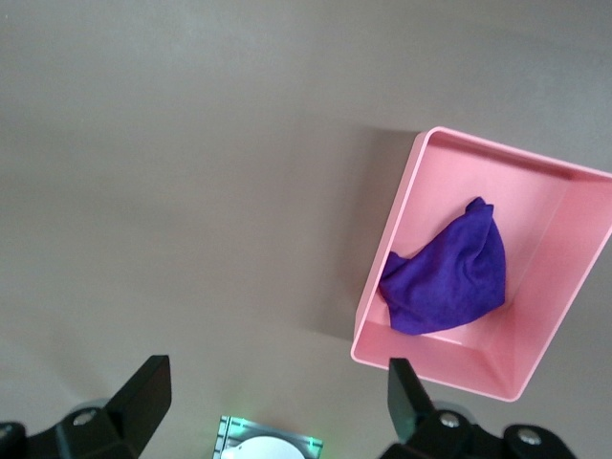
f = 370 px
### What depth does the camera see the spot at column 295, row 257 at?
57.7cm.

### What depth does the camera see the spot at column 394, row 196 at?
53.6cm.

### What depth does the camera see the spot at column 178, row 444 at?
72.4cm.

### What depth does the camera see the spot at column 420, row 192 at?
53.0cm.

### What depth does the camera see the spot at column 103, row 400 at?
70.4cm.

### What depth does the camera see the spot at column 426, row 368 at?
52.7cm.

